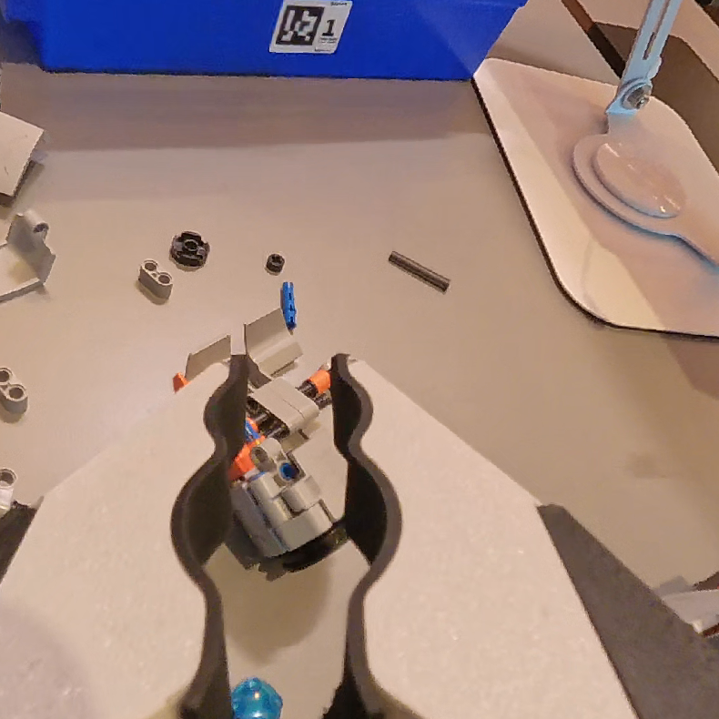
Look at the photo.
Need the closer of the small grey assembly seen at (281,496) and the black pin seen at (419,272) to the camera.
the small grey assembly
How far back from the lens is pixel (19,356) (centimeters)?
~25.2 centimeters
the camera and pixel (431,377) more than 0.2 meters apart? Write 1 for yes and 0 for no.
1
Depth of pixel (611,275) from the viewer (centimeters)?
~41.0 centimeters
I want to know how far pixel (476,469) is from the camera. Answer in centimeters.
~10.2 centimeters
